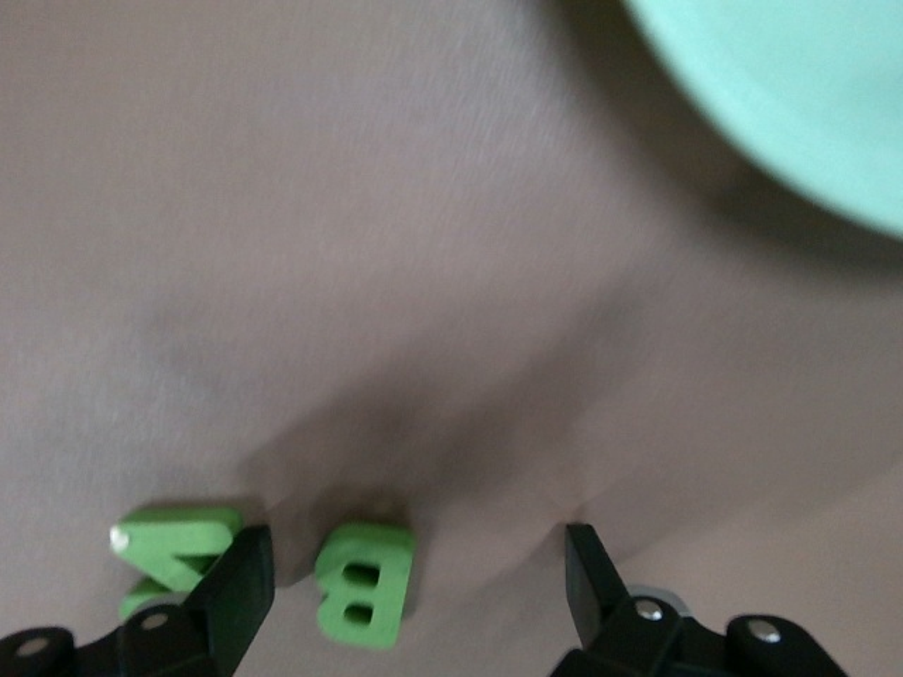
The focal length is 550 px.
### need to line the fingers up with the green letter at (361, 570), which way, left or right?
From what I can see, left.

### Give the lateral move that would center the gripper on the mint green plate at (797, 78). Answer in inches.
That's 3.4 inches right.

